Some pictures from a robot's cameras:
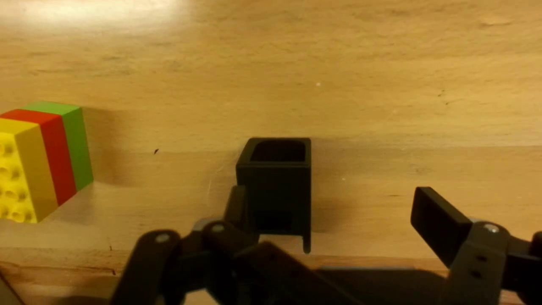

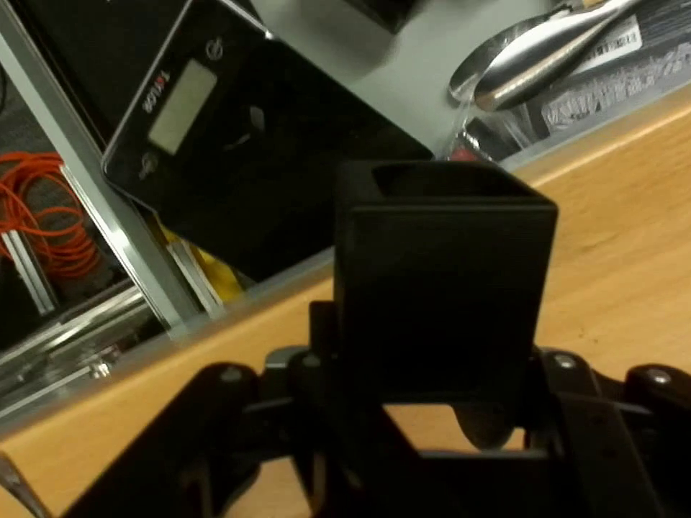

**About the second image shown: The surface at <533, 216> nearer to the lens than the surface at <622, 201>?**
Yes

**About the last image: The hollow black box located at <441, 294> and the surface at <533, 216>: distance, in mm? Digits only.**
26

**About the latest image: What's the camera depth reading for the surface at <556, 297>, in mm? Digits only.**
260

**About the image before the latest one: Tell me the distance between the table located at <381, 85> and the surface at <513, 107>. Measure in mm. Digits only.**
82

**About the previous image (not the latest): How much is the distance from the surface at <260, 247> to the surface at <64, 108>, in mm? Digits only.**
195

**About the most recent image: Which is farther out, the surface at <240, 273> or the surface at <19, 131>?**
surface at <19, 131>

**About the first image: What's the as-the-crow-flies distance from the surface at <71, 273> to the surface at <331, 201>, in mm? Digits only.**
259

